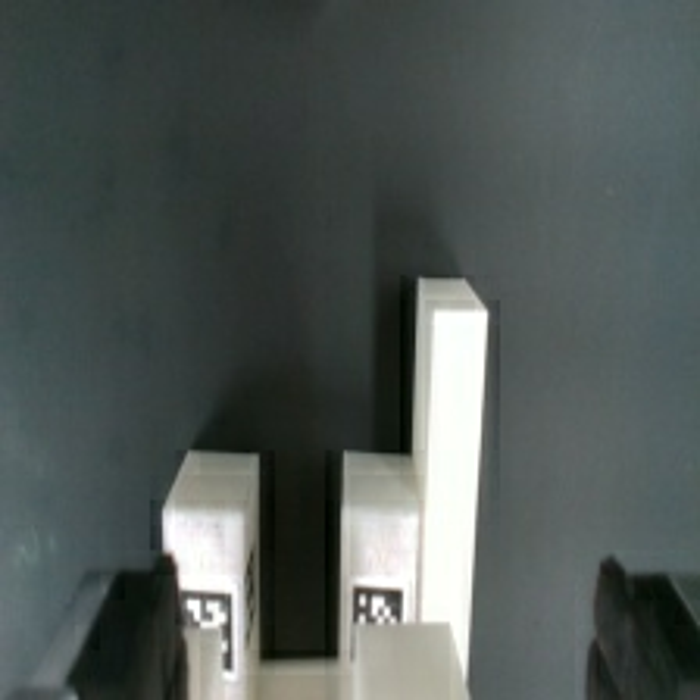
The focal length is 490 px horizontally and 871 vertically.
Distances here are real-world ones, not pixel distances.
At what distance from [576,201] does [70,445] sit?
0.732 ft

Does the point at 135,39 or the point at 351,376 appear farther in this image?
the point at 351,376

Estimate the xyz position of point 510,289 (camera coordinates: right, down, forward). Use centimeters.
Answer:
(6.8, -1.4, 21.5)

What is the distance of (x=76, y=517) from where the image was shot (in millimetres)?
217

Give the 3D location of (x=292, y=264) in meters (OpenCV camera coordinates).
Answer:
(-0.026, -0.019, 0.206)

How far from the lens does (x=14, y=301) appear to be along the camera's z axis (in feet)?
0.654

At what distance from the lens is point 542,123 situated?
204 mm

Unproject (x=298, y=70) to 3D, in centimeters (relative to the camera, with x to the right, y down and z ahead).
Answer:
(-2.2, -6.0, 19.3)

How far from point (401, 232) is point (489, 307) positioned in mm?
43

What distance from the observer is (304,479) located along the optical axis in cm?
22.2

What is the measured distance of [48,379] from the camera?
20.6 cm

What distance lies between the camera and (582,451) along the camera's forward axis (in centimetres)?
23.0

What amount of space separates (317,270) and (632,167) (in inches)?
5.35

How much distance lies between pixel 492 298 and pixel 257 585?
127 millimetres

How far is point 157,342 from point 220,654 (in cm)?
8.8

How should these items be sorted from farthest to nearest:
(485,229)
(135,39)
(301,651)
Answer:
(301,651) > (485,229) > (135,39)

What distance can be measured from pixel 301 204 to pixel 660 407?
0.173 m

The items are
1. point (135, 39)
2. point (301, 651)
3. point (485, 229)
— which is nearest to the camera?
point (135, 39)

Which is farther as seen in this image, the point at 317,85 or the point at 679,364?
the point at 679,364

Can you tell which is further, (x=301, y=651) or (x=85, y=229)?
(x=301, y=651)

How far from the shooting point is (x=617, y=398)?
22.7cm

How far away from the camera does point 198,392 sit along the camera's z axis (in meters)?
0.211

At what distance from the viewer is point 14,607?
0.727 feet
